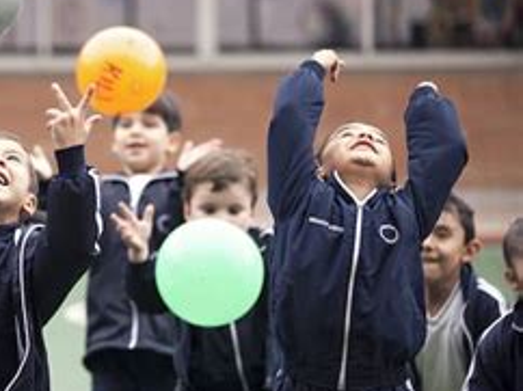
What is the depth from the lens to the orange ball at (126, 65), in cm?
1349.6
